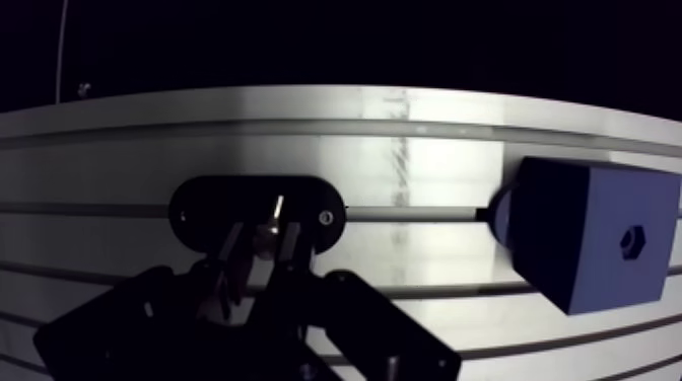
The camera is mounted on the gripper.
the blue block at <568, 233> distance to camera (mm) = 168
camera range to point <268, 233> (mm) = 177
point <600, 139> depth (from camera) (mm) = 222
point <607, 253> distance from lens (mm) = 159
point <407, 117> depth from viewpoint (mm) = 215
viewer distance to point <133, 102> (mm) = 213
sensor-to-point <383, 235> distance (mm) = 228
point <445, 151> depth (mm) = 219
